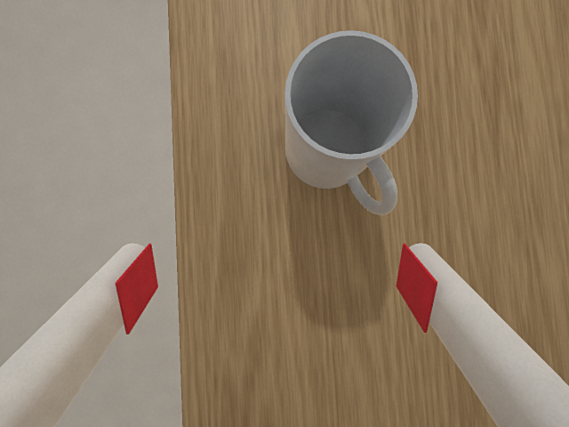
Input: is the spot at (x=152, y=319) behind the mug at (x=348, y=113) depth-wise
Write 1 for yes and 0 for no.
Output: 1
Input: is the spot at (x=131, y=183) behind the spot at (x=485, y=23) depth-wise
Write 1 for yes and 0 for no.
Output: 1
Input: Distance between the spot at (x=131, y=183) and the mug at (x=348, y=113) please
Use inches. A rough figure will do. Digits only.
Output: 44
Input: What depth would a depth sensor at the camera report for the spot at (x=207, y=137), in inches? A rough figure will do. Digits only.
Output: 12
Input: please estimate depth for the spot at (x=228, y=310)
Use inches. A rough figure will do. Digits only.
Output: 11
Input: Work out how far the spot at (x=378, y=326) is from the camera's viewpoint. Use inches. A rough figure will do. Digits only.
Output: 11
